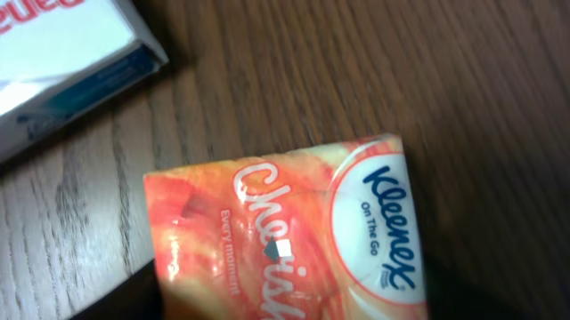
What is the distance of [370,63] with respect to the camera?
112mm

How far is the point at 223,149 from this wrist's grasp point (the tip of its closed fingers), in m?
0.045

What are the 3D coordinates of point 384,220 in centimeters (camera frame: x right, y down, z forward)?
(2.3, 1.4, 6.5)

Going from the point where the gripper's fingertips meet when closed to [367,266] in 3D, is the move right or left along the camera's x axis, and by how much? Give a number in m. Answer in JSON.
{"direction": "right", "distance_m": 0.019}

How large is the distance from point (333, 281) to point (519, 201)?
0.084 meters

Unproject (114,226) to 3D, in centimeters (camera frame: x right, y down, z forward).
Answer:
(-5.8, 2.3, 9.9)

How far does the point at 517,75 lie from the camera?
4.43 inches

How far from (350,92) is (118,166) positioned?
89 mm

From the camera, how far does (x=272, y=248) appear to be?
0.066 metres

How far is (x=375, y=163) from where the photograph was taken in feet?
0.220

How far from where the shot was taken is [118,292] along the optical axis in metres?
0.062

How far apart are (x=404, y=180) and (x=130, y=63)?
3.71 inches

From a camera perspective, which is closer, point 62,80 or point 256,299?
point 256,299

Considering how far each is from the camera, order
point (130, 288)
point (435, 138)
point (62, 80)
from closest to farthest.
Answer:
point (130, 288) → point (62, 80) → point (435, 138)

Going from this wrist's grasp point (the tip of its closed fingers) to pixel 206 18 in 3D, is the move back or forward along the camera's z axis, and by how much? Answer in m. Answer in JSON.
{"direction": "forward", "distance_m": 0.020}

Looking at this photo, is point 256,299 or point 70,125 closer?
point 256,299

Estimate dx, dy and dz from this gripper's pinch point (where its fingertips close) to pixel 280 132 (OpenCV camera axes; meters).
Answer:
(0.000, -0.045, 0.011)

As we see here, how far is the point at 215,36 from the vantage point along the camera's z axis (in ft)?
0.371

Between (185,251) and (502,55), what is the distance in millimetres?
136

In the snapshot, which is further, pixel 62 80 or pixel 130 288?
pixel 62 80

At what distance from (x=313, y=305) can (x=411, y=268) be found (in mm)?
24

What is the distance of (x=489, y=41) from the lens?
0.378 ft

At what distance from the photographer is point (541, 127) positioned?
10.8 centimetres

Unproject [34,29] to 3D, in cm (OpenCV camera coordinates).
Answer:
(-7.5, -3.9, 8.6)

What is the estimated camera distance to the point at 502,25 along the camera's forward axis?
0.117 meters

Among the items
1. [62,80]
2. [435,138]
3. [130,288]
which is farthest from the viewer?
[435,138]
